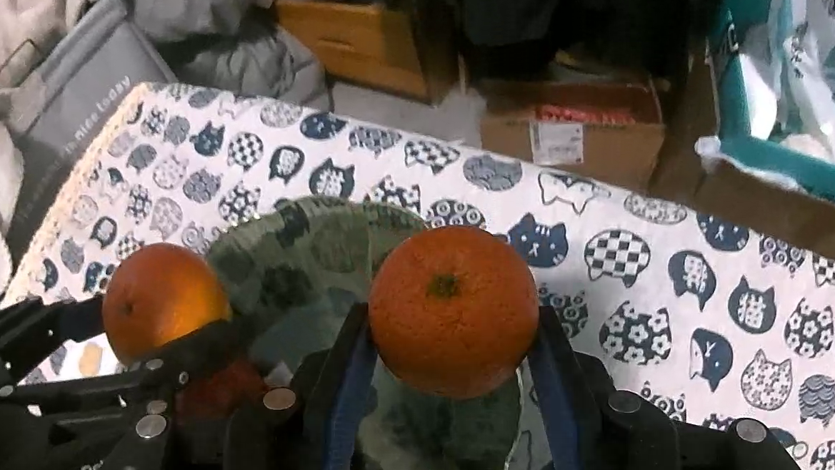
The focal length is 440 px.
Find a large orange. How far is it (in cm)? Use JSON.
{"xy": [452, 301], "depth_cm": 9.6}
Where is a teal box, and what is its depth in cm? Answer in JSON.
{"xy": [746, 4], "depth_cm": 39.5}
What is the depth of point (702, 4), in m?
0.393
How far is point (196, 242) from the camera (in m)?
0.326
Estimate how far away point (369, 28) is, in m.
0.722
